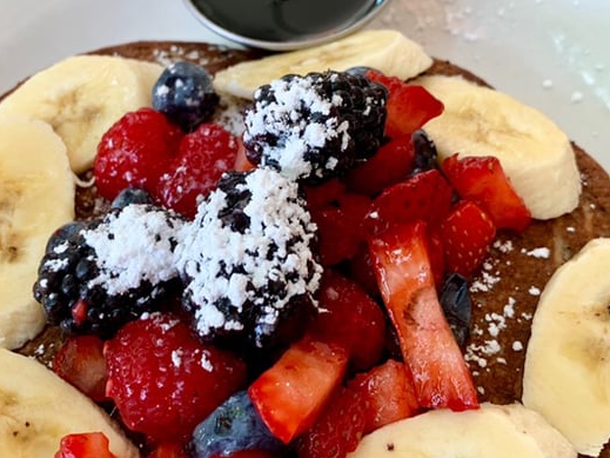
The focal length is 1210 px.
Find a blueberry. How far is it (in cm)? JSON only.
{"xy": [233, 431], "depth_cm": 23.7}
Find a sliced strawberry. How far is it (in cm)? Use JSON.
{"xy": [421, 319], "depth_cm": 25.2}
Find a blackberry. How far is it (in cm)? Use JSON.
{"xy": [248, 258], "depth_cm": 23.6}
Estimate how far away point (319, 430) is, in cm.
24.2
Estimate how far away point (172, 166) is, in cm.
28.6
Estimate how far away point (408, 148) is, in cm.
28.1
